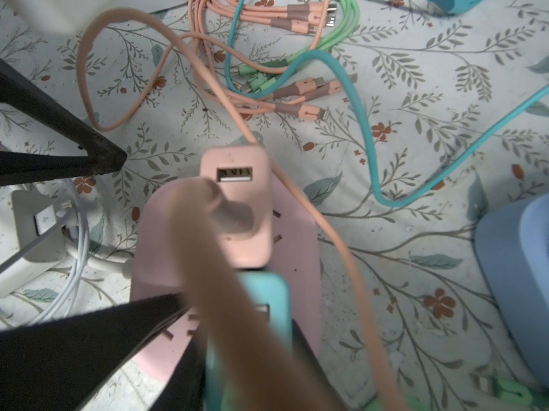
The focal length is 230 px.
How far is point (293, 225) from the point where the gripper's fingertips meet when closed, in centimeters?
5.3

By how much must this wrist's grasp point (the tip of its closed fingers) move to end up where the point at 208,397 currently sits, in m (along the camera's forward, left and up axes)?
(-0.029, 0.008, -0.004)

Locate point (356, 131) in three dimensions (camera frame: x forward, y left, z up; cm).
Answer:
(17.0, -5.7, 5.0)

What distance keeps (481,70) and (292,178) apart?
15.8 cm

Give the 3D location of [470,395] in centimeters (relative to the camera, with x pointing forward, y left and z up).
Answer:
(13.6, -10.1, -9.3)

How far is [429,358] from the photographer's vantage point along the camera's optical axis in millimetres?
139

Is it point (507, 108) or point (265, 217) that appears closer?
point (265, 217)

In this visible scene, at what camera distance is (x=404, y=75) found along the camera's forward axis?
18.1 centimetres

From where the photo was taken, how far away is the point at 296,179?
0.16m

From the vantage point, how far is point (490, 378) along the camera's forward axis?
13.7cm

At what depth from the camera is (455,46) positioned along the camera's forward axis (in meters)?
0.19

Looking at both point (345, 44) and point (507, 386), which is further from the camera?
point (345, 44)

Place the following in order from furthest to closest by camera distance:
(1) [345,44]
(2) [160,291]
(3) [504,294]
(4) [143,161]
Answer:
(1) [345,44], (4) [143,161], (3) [504,294], (2) [160,291]

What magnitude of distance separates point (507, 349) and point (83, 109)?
317 millimetres

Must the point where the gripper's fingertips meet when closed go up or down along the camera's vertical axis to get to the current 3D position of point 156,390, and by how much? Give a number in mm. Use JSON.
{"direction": "down", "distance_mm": 52}

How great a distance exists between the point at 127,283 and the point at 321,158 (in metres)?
0.15

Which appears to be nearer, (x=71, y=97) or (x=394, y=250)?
(x=394, y=250)

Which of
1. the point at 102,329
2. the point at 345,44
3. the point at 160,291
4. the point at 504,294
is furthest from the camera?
the point at 345,44

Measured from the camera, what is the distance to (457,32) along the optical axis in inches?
7.51

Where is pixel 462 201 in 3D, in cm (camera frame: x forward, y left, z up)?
(16.0, -11.7, 0.3)

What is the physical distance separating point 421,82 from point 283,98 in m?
0.10

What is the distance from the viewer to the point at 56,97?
0.17 metres

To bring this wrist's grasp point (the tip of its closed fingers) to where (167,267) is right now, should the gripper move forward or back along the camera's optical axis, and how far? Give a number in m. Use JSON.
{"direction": "forward", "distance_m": 0.021}

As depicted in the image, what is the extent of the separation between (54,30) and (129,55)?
0.278ft

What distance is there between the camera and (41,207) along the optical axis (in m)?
0.13

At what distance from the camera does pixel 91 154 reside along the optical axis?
12.2cm

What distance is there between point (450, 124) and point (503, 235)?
0.08m
